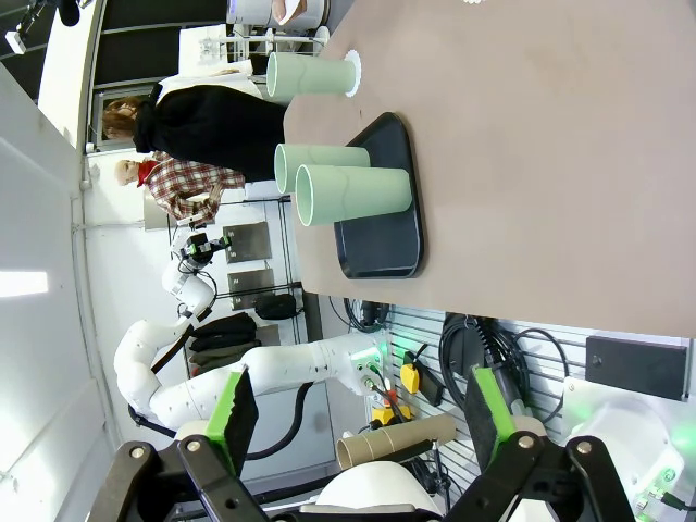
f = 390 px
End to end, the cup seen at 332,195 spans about 6.7 in.
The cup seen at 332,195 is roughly 2.8 in across.
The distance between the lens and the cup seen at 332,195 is 20.2 in.
